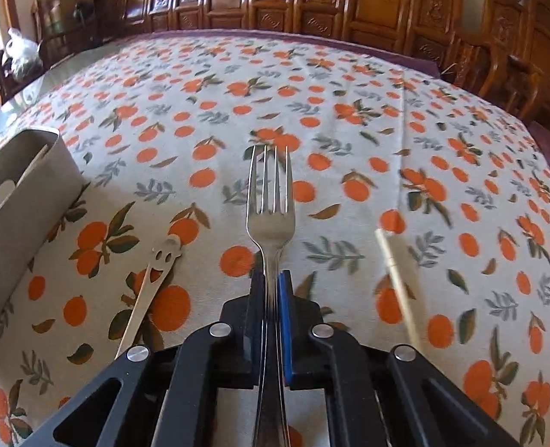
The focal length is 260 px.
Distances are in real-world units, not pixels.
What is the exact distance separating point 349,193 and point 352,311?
0.090 metres

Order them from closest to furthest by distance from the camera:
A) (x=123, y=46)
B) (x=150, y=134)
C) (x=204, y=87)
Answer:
(x=150, y=134), (x=204, y=87), (x=123, y=46)

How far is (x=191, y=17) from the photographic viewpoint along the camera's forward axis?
40.87 inches

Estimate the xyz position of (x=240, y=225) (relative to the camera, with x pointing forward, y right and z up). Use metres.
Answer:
(0.171, -0.022, -0.001)

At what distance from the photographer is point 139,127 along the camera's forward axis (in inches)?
9.76

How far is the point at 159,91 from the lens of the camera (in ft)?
1.002

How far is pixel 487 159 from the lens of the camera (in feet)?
0.770

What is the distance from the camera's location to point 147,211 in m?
0.177

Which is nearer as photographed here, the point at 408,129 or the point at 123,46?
the point at 408,129

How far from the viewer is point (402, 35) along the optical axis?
30.43 inches

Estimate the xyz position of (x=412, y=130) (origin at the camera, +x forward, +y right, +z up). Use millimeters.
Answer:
(254, 155, 103)

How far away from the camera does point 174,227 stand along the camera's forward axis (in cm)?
16.9

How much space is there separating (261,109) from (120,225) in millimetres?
184

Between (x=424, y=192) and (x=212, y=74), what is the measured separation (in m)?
0.318

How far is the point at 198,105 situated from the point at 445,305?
30.1 centimetres

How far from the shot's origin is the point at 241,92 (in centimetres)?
29.1

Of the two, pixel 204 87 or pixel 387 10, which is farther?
pixel 387 10
